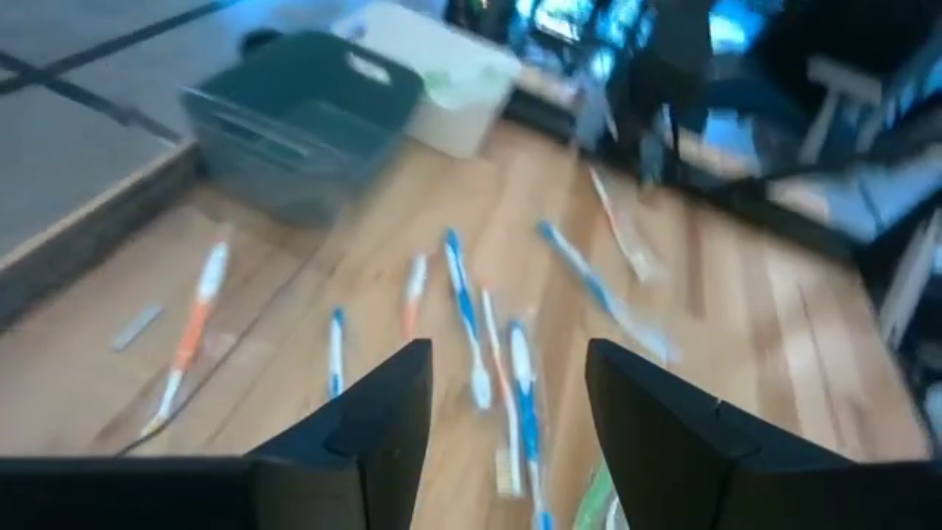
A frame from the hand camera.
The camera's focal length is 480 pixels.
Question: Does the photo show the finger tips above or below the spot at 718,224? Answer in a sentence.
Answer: In the photo, the finger tips are below the spot at 718,224.

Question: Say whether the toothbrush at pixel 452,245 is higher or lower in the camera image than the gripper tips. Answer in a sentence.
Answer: In the camera image, the toothbrush at pixel 452,245 appears higher than the gripper tips.

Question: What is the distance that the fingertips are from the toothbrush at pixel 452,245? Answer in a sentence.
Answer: From the end effector fingertips to the toothbrush at pixel 452,245 it is 342 mm.

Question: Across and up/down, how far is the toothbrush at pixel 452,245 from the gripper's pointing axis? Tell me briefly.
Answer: Move 32 mm to the left and 76 mm down.

